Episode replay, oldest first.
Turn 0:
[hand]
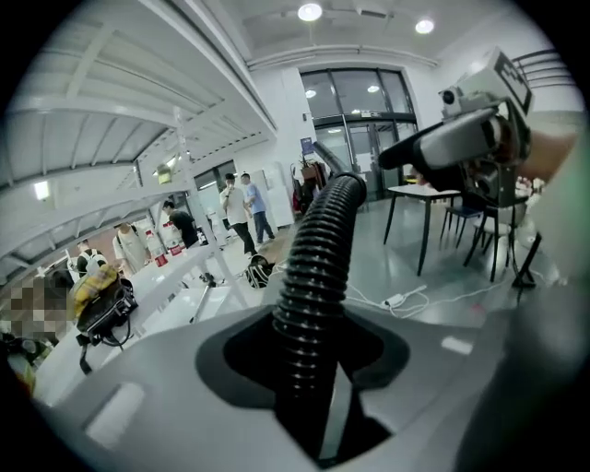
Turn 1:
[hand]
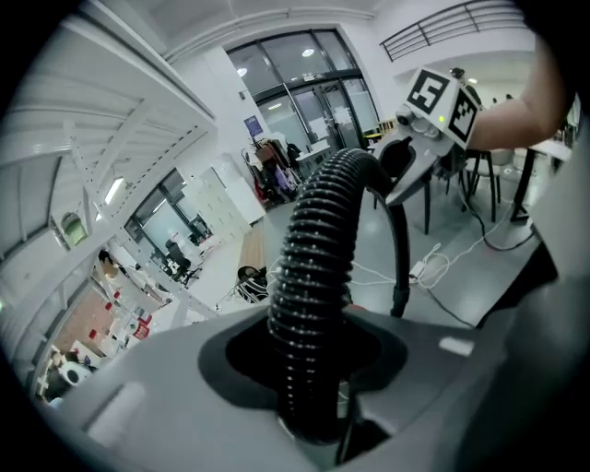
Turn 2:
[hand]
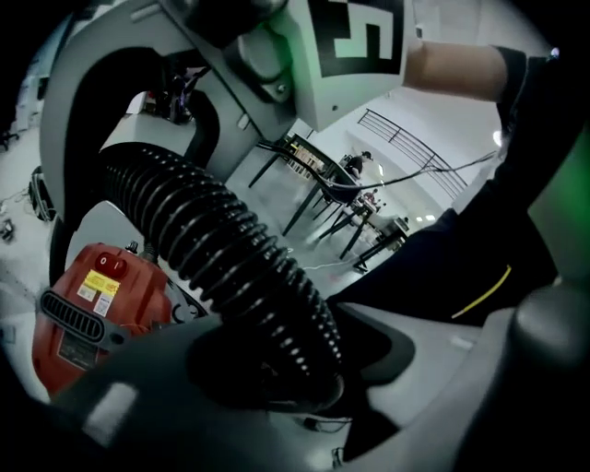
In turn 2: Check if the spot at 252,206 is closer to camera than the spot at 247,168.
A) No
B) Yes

B

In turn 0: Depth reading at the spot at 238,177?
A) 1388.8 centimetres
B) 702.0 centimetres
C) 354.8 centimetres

C

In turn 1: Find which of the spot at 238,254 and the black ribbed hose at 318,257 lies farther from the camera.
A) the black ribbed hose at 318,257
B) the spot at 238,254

B

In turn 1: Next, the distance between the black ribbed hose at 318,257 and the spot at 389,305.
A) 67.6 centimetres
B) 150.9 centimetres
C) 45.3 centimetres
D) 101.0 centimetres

D

